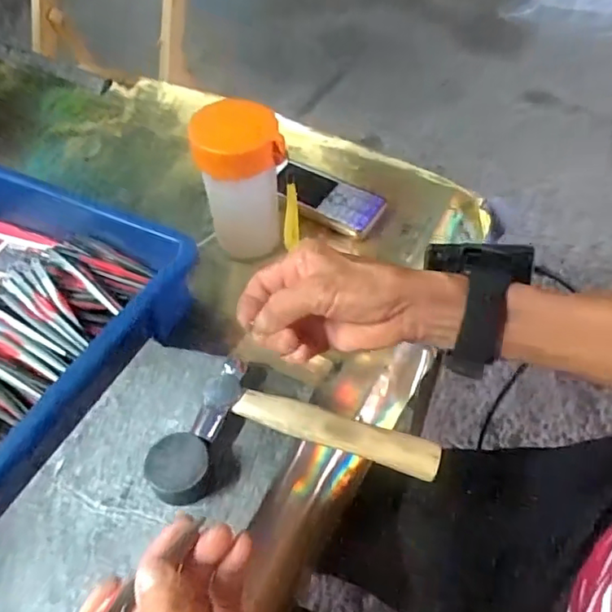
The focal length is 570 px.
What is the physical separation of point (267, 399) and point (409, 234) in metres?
0.243

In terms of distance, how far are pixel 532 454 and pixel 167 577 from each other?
1.060ft

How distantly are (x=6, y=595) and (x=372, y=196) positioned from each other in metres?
0.429

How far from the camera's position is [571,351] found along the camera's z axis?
336mm

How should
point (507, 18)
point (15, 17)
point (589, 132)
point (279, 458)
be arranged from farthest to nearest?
point (507, 18), point (15, 17), point (589, 132), point (279, 458)

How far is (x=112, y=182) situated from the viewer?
1.924 feet

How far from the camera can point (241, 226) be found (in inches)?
20.63

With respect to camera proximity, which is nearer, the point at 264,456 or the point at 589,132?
the point at 264,456

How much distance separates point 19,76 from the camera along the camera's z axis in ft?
2.402

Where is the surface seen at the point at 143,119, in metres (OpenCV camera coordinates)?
(-0.190, -0.218, 0.669)

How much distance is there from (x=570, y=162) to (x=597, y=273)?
0.315 metres

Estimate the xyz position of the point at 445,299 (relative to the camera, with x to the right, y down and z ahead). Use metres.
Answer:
(0.082, -0.004, 0.337)

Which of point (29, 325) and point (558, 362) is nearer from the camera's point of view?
point (558, 362)

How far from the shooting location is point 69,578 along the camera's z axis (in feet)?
1.032

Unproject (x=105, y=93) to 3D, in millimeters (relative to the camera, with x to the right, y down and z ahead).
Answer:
(-243, -258, 693)

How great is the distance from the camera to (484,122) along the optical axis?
4.863 ft

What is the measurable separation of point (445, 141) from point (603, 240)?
44.6cm

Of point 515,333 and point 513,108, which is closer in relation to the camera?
point 515,333

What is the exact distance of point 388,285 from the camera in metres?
0.332

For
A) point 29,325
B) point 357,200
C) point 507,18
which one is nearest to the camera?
point 29,325

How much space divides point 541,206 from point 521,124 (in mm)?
324

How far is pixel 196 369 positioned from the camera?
1.303ft

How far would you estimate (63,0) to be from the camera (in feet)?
3.576
